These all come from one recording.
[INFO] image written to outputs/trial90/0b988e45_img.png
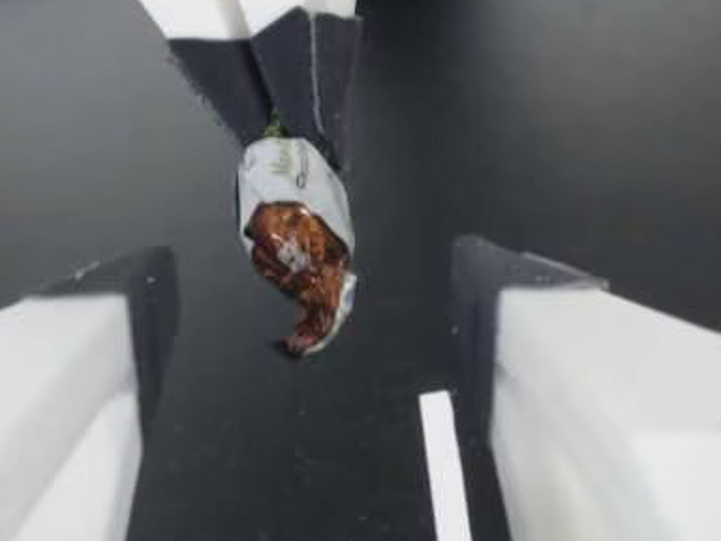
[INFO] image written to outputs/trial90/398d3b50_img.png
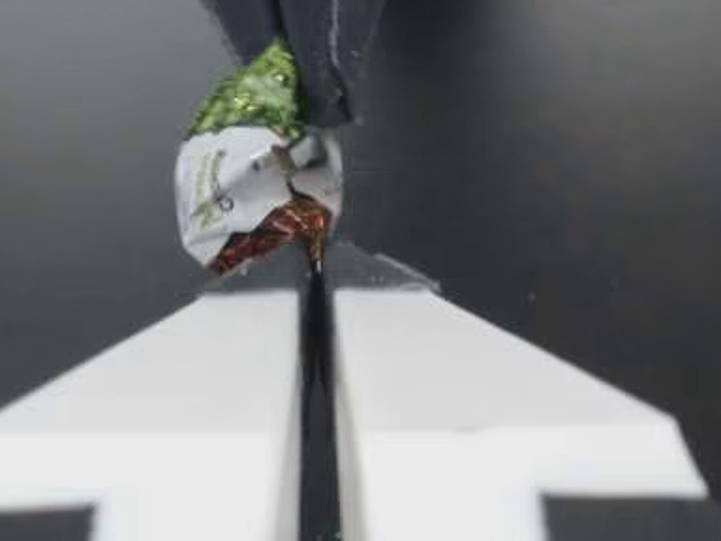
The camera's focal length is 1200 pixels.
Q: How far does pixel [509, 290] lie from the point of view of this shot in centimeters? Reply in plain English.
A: Its depth is about 38.0 centimetres.
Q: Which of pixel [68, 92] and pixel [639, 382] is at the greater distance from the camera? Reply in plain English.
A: I think pixel [68, 92].
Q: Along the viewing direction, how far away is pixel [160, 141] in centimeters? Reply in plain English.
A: Somewhere near 45.4 centimetres.
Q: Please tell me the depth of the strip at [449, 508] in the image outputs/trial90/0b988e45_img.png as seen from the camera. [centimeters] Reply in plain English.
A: 33.9 centimetres.
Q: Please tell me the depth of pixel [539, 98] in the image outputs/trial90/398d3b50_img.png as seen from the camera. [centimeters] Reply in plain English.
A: Approximately 43.9 centimetres.
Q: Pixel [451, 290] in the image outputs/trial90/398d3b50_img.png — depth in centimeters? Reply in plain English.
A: About 38.4 centimetres.
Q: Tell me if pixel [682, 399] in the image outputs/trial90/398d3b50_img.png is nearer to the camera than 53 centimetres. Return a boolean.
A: True
